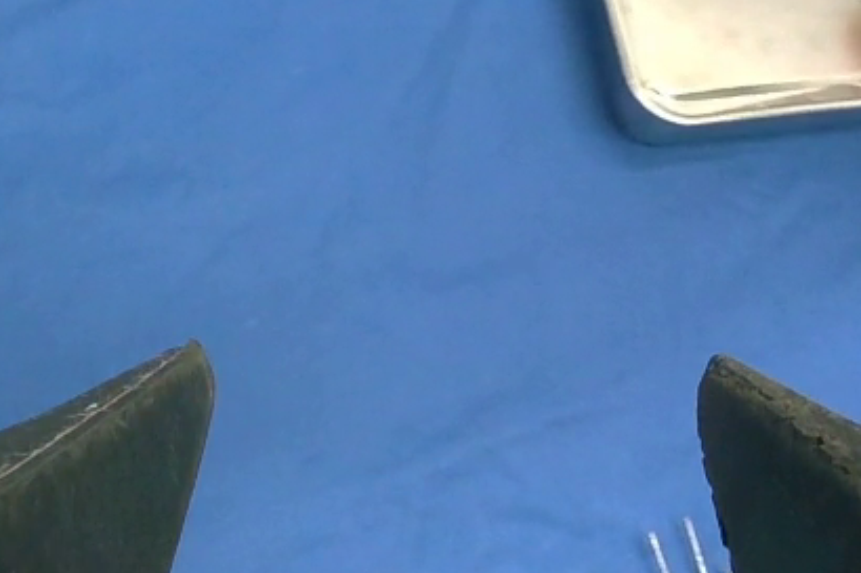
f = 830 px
**How far is the tray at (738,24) in front of your fingers, counting only the direction they point?**
330 millimetres

**which way to nudge the arm for the tray, left or right**
right

